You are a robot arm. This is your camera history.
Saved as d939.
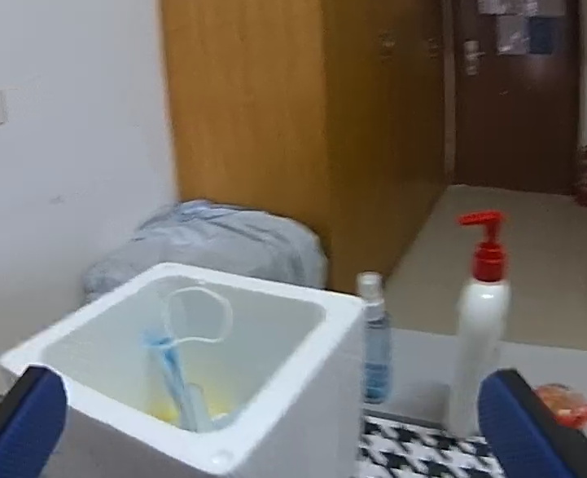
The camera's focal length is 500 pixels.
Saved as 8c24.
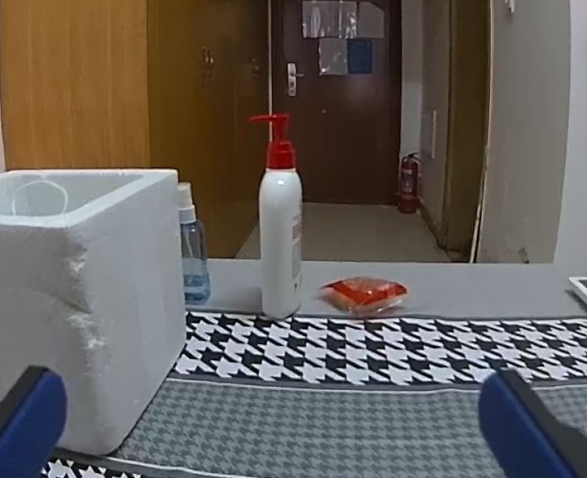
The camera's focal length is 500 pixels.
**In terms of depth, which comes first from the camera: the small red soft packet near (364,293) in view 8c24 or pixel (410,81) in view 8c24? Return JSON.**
{"result": "small red soft packet near (364,293) in view 8c24"}

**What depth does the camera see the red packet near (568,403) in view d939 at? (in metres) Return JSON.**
{"result_m": 0.39}

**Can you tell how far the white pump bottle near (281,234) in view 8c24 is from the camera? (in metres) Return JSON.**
{"result_m": 0.47}

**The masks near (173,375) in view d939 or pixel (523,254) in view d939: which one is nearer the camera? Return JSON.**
{"result": "masks near (173,375) in view d939"}

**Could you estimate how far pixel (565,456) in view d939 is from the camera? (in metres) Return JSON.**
{"result_m": 0.07}

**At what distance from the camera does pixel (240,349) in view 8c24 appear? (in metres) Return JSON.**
{"result_m": 0.44}

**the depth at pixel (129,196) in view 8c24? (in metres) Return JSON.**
{"result_m": 0.31}

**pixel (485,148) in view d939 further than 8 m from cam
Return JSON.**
{"result": false}

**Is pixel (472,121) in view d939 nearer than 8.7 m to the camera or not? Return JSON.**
{"result": true}

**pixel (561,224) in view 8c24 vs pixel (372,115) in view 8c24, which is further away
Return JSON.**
{"result": "pixel (372,115) in view 8c24"}

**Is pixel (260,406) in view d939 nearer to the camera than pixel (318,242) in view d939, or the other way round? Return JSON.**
{"result": "pixel (260,406) in view d939"}

